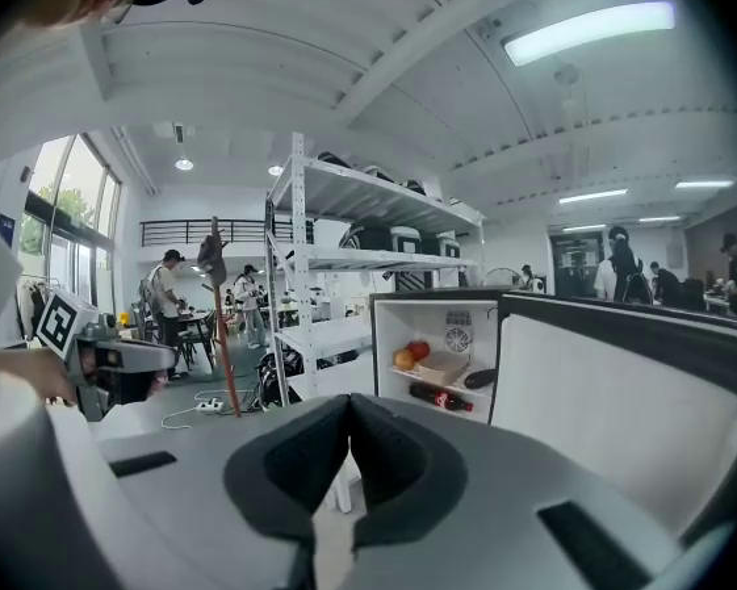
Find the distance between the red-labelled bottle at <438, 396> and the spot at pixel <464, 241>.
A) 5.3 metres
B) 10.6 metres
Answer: A) 5.3 metres
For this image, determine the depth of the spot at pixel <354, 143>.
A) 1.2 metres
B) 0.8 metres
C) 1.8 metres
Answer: C) 1.8 metres
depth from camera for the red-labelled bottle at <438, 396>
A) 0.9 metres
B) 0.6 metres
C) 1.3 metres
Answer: B) 0.6 metres
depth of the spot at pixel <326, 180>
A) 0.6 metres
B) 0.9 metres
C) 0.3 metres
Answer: B) 0.9 metres
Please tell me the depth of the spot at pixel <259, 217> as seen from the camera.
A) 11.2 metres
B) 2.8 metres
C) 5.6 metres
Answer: C) 5.6 metres
